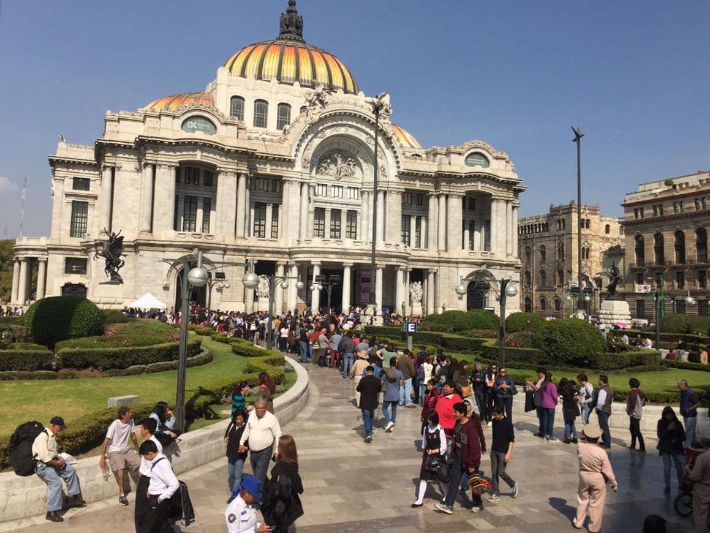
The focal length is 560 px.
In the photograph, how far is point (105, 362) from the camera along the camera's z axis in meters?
19.0

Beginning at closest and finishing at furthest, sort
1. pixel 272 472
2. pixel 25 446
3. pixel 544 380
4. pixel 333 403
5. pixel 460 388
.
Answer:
pixel 272 472
pixel 25 446
pixel 460 388
pixel 544 380
pixel 333 403

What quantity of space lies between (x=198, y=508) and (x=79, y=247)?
5652 centimetres

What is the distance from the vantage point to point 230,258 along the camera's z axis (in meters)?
50.5

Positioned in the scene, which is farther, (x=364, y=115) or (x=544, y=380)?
(x=364, y=115)

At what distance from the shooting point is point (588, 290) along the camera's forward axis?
138 feet

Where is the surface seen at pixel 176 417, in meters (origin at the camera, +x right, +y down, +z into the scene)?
(-3.80, 3.22, 12.07)

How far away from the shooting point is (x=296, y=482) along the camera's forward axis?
23.5ft

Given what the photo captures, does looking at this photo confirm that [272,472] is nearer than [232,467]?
Yes

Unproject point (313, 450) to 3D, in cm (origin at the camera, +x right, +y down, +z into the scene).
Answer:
(-97, 428, 1316)

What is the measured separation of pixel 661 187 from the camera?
7557 centimetres

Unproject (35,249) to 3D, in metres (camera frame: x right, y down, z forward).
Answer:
(-35.29, -1.87, 62.46)

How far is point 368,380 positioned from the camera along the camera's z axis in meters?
14.3

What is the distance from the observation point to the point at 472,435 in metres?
9.77

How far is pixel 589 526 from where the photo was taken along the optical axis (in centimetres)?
890

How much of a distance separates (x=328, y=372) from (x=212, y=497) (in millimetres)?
15795

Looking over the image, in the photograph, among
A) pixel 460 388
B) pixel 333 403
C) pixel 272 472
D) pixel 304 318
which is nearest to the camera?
pixel 272 472

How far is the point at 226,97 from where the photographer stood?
62.1 meters

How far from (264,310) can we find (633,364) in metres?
32.6

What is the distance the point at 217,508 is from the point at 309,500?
1566 mm

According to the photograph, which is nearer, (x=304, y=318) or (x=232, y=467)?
(x=232, y=467)

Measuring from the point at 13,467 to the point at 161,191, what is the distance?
4188 centimetres

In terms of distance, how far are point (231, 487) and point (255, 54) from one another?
210 ft
